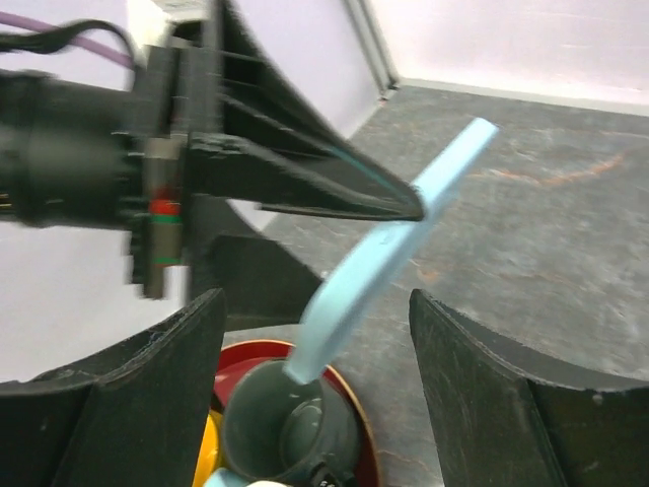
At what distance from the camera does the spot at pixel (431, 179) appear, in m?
0.161 metres
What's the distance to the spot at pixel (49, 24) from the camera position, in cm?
41.1 centimetres
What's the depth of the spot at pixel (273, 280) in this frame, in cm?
19.3 centimetres
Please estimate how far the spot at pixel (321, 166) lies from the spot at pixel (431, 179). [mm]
49 millimetres
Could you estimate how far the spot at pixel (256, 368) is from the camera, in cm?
32.5 centimetres
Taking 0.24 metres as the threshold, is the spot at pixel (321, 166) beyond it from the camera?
no
